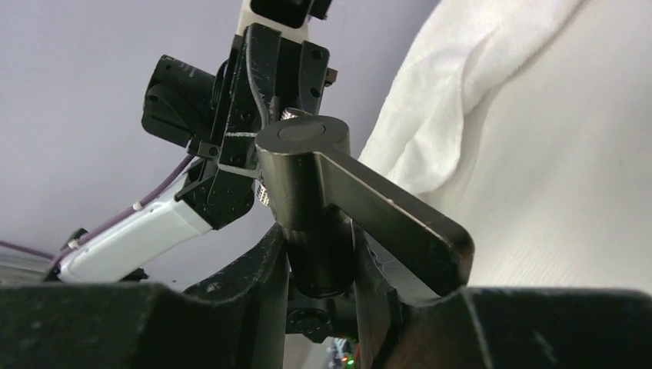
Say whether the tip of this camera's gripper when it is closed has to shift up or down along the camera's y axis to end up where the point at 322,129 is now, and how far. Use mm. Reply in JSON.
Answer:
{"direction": "up", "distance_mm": 35}

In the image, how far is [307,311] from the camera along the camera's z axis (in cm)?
46.3

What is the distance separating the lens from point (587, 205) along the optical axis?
29.5cm

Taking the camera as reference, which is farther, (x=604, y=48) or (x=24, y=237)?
(x=24, y=237)

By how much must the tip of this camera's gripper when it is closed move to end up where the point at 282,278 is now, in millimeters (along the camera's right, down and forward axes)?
(-11, 11, -49)

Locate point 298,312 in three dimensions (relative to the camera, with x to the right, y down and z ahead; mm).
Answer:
(-35, 175, 458)

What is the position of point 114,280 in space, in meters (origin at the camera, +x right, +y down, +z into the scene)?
(-0.243, 0.109, 0.380)

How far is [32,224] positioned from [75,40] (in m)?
0.376

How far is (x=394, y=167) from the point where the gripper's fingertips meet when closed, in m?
0.448

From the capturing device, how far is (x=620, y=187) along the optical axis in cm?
27.7

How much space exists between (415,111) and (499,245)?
27.7 cm

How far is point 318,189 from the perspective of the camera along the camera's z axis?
0.098 metres

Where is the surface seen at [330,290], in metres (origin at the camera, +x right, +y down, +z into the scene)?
(0.002, 0.038, 0.122)

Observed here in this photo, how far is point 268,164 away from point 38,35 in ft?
2.272

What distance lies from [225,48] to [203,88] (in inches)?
15.52

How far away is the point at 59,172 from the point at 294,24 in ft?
2.100

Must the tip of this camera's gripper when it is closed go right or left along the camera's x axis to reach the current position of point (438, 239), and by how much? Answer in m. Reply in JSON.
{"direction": "right", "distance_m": 0.024}

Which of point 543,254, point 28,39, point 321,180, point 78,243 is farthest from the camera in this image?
point 28,39

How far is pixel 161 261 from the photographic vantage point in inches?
30.04

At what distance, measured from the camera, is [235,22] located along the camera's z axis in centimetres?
61.8

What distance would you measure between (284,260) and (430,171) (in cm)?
40.3

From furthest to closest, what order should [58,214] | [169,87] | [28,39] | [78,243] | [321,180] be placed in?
[58,214] → [28,39] → [78,243] → [169,87] → [321,180]

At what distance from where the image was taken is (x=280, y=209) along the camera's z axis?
0.349 ft

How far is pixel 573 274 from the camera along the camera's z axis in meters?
0.290

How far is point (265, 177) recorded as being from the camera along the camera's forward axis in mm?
104

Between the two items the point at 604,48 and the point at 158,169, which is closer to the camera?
the point at 604,48

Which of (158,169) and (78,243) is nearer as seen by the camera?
(78,243)
